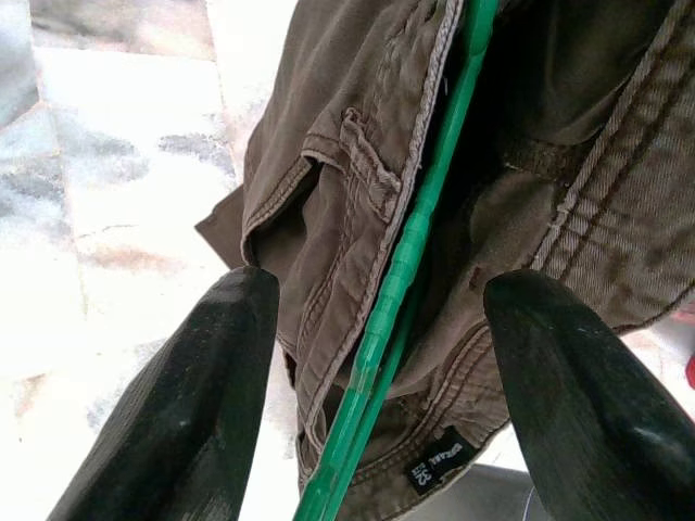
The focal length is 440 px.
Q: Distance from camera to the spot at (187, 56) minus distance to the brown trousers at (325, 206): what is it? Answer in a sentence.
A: The range offset of the spot at (187, 56) beyond the brown trousers at (325, 206) is 26.6 inches.
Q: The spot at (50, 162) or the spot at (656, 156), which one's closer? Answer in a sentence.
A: Of the spot at (656, 156) and the spot at (50, 162), the camera is closer to the spot at (656, 156).
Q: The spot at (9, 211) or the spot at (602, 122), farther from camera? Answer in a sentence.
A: Comparing the spot at (602, 122) and the spot at (9, 211), the more distant object is the spot at (9, 211).
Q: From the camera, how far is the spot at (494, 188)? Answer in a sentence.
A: From where the picture was taken, the spot at (494, 188) is about 4.5 inches away.
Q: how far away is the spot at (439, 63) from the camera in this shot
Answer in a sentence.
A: In camera coordinates, the spot at (439, 63) has a depth of 3.5 inches.
